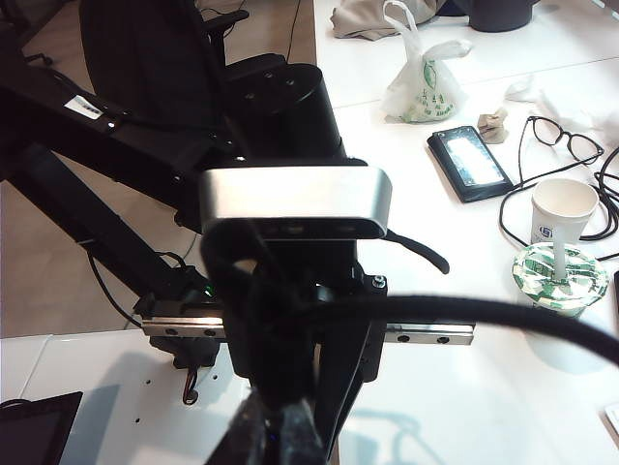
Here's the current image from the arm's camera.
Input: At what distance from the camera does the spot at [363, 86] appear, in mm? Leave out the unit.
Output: 1024
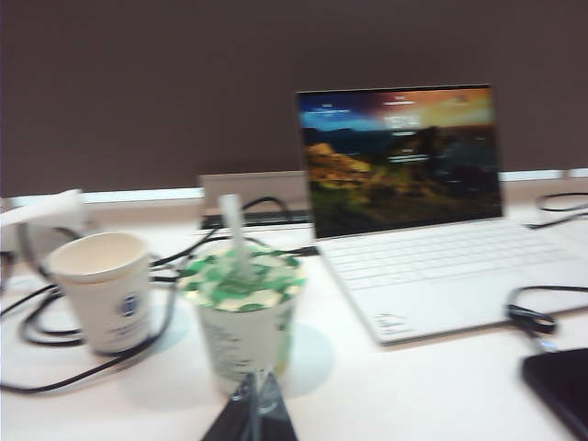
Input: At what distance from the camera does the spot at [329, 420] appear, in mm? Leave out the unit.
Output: 301
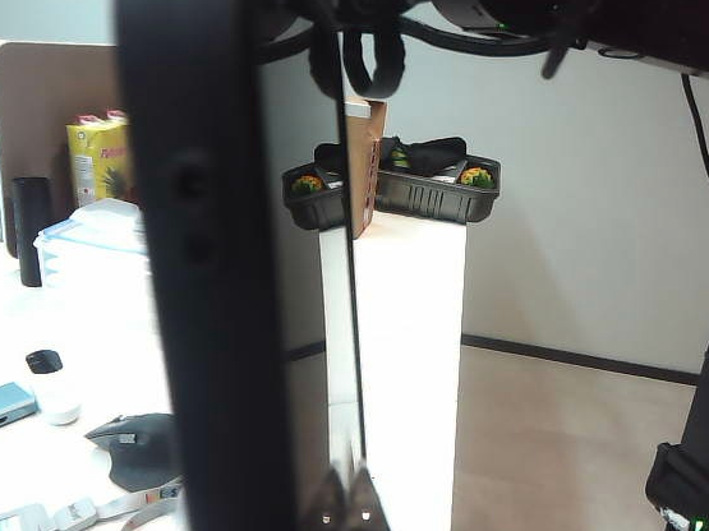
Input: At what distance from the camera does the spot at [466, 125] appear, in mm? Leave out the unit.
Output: 2097
